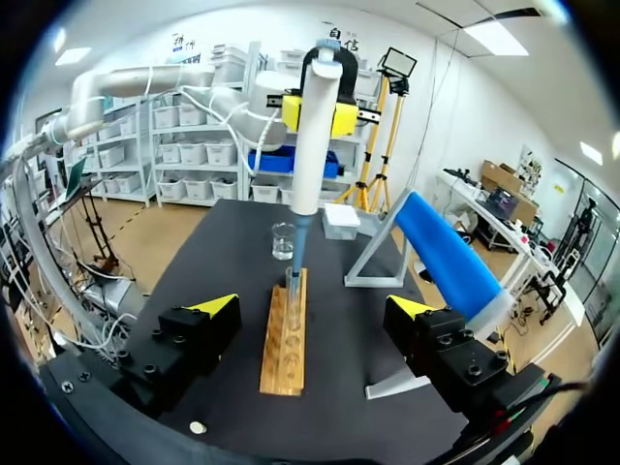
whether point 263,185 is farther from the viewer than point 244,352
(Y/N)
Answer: Y
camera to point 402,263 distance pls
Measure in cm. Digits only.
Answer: 47.2
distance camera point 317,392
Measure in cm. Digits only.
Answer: 26.2
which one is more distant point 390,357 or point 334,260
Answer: point 334,260
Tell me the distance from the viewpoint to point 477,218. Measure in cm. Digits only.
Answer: 231.3
